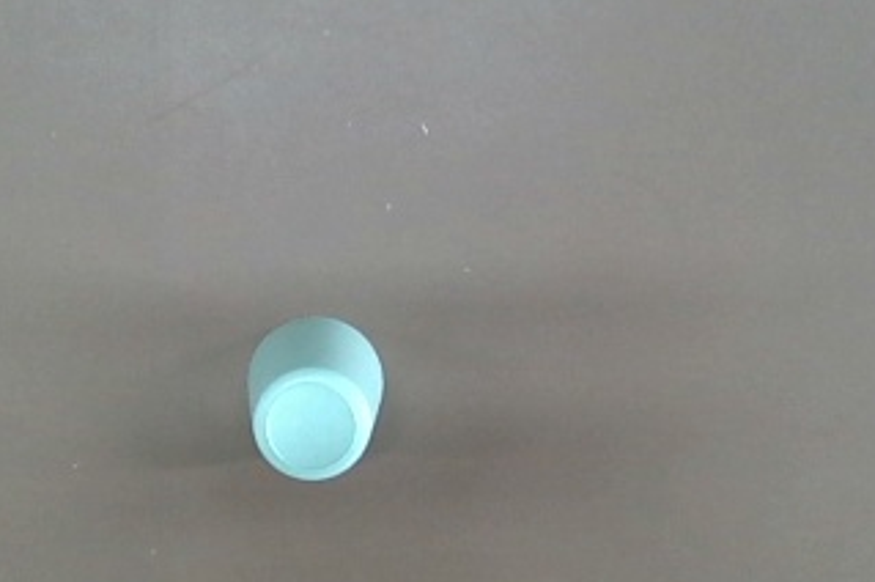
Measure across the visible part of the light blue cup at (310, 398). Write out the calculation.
Actual span ≈ 6.4 cm
Opposite edges: (250, 398), (379, 398)
Apparent span = 379 − 250 = 129 px
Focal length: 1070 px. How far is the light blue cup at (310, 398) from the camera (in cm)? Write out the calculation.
Distance = focal length × actual span ÷ apparent span = 1070 × 6.4 ÷ 129 = 53.1 cm
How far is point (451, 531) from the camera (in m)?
0.609
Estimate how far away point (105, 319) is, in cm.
58.3
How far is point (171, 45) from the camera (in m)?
0.561
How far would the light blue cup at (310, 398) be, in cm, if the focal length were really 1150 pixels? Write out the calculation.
Distance = focal length × actual span ÷ apparent span = 1150 × 6.4 ÷ 129 = 57.1 cm
